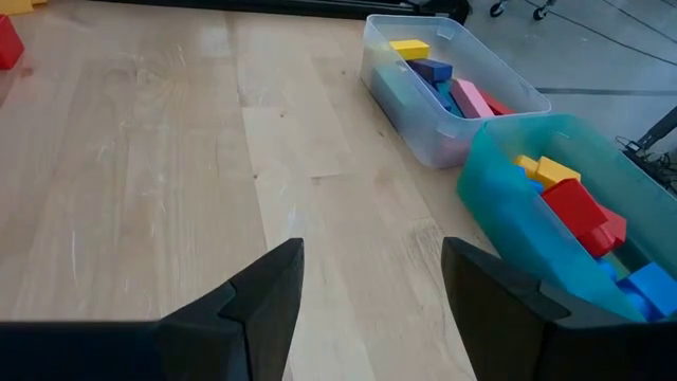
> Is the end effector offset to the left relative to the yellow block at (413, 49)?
Yep
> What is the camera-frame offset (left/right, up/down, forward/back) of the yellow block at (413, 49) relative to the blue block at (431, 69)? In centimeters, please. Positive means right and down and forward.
-1.5, -3.1, +2.2
